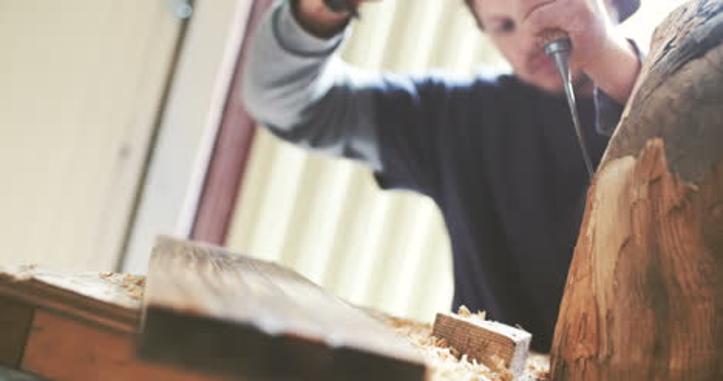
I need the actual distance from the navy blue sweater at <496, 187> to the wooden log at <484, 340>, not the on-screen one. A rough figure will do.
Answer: 0.5 m
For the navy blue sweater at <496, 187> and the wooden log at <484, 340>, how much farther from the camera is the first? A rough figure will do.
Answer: 0.4 m
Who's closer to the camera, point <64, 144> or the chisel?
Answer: the chisel
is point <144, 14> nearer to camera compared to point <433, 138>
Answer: no
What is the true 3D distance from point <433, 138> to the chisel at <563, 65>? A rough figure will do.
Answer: 0.4 m
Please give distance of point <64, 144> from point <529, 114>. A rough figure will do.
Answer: 0.9 m
